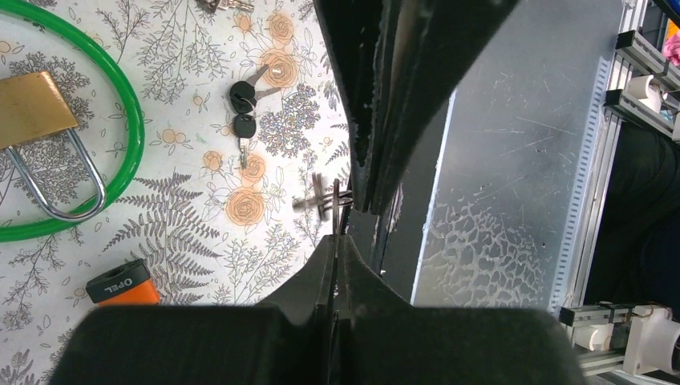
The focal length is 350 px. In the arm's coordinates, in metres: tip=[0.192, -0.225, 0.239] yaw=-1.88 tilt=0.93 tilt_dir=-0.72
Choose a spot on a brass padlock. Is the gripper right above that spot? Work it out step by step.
Brass padlock: at (36, 114)
Going straight down, the gripper lands at: (233, 206)
Gap right in the picture ≈ -0.148 m
Gap up in the picture ≈ 0.076 m
Picture right, in the arm's axes = (cos(yaw), sin(yaw)) = (cos(-1.88), sin(-1.88)) = (-0.304, -0.953)
Picture up, in the arm's axes = (-sin(yaw), cos(yaw)) = (0.953, -0.304)
Move = gap right · picture right + gap up · picture up = -0.148 · (-0.304, -0.953) + 0.076 · (0.953, -0.304) = (0.117, 0.118) m
Goal = tip + move = (0.192, -0.225) + (0.117, 0.118) = (0.309, -0.107) m
Length of the move = √(0.117² + 0.118²) = 0.166 m
Lined up (within 0.02 m)? 0.166 ≥ 0.02, so no
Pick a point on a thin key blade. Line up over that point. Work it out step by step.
Thin key blade: at (251, 80)
Going straight down, the gripper lands at: (233, 206)
Gap right in the picture ≈ 0.017 m
Gap up in the picture ≈ 0.125 m
Picture right, in the arm's axes = (cos(yaw), sin(yaw)) = (cos(-1.88), sin(-1.88)) = (-0.304, -0.953)
Picture up, in the arm's axes = (-sin(yaw), cos(yaw)) = (0.953, -0.304)
Move = gap right · picture right + gap up · picture up = 0.017 · (-0.304, -0.953) + 0.125 · (0.953, -0.304) = (0.114, -0.054) m
Goal = tip + move = (0.192, -0.225) + (0.114, -0.054) = (0.306, -0.279) m
Length of the move = √(0.114² + (-0.054)²) = 0.126 m
Lined up before moving (within 0.02 m)? 0.126 ≥ 0.02, so no
